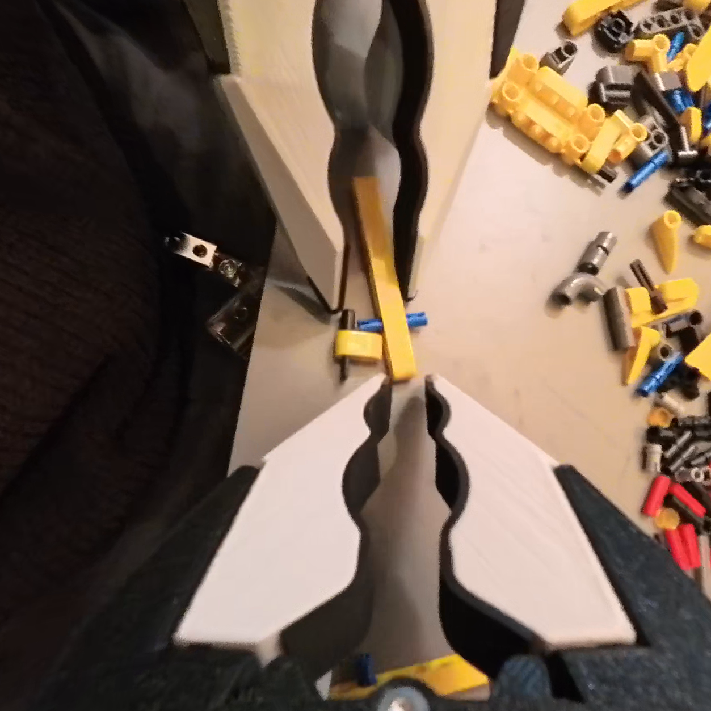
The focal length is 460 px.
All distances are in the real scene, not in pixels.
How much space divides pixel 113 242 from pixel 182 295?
3.3 cm

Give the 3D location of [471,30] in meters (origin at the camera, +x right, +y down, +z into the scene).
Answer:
(0.030, -0.080, 0.126)

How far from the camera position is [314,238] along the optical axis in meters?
0.137

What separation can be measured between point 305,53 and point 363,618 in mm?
120

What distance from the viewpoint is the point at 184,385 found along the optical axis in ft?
0.673

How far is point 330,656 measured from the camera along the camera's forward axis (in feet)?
0.216

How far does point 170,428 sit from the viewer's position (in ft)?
0.680

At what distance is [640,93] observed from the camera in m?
0.195

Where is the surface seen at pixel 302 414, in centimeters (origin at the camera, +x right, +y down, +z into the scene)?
(-1.7, 2.1, 15.3)

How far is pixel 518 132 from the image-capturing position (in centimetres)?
19.0

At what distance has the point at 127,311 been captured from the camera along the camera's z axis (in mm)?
184

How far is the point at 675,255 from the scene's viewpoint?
0.178 m

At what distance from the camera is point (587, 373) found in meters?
0.167

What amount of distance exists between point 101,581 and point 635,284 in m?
0.259

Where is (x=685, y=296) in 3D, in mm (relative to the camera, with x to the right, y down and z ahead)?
(131, -23, 170)
